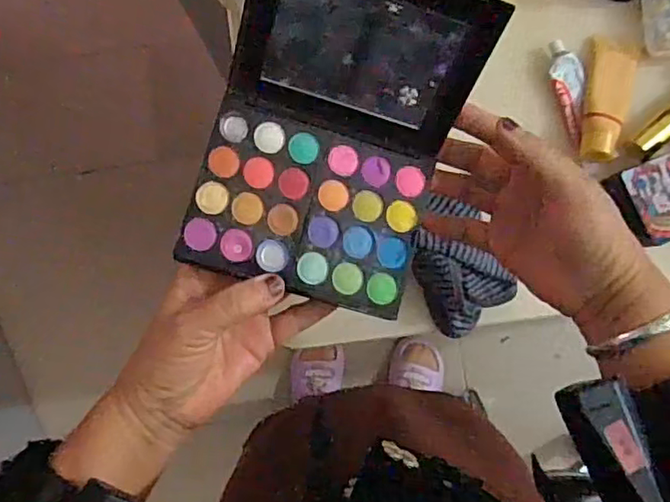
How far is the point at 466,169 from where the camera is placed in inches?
16.15

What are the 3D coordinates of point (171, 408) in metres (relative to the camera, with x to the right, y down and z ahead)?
(-0.097, 0.093, 0.354)

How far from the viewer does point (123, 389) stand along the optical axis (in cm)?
35.7

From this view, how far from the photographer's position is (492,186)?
40.9 centimetres

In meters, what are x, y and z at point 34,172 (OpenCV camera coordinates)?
(-0.839, -0.219, 1.605)

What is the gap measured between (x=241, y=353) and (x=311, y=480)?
9.1 cm

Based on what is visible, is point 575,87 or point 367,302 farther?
point 575,87

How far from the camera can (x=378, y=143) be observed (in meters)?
0.372

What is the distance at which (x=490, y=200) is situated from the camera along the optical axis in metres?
0.411

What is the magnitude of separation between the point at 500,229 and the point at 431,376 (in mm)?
908

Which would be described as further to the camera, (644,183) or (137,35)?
(137,35)

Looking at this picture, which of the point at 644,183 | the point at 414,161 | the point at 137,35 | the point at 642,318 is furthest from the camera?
the point at 137,35

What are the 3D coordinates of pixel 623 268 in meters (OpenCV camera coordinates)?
(0.162, 0.009, 0.342)

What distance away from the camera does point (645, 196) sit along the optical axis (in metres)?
0.510

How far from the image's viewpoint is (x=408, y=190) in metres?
0.377

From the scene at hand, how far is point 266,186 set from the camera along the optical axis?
1.189 ft

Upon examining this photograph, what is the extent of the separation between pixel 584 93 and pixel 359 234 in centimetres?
29.8

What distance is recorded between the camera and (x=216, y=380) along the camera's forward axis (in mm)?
374

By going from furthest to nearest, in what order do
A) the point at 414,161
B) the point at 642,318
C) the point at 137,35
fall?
the point at 137,35
the point at 414,161
the point at 642,318

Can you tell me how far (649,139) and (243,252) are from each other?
1.270 ft

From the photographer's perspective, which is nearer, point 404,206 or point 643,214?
point 404,206

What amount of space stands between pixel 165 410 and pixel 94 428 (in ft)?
0.139

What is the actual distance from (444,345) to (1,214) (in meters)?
1.182
